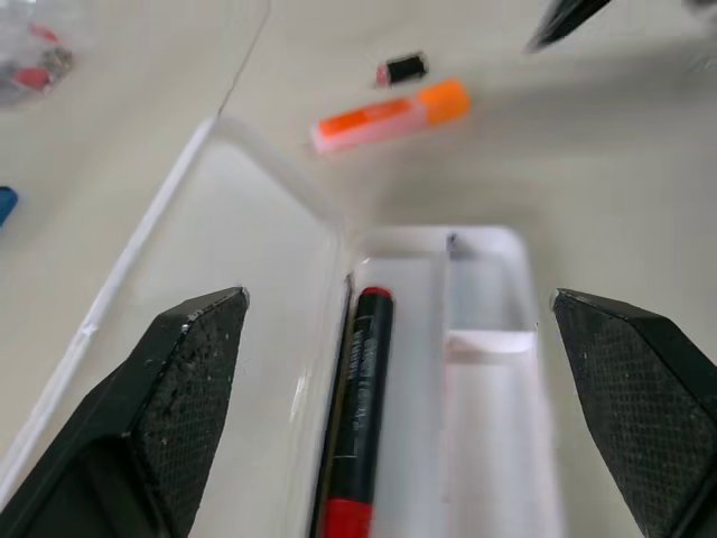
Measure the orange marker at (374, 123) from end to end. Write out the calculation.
Real size ≈ 11.2 cm
Edge pixels: (313, 143), (467, 94)
Size in pixels = sqrt((467 - 313)^2 + (143 - 94)^2) = 162 px
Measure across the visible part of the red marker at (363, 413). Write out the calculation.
Real size ≈ 1.6 cm
Edge pixels: (340, 411), (381, 415)
Size in pixels = sqrt((381 - 340)^2 + (415 - 411)^2) = 41 px
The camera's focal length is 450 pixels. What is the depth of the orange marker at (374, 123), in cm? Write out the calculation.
Distance from the camera = focal length * real size / size in pixels = 450 * 11.2 / 162 = 31.1 cm
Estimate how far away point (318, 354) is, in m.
0.187
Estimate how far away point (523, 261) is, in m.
0.216
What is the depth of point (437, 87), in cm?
30.9
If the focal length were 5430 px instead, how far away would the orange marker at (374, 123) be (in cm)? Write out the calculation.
Distance from the camera = focal length * real size / size in pixels = 5430 * 11.2 / 162 = 375.4 cm
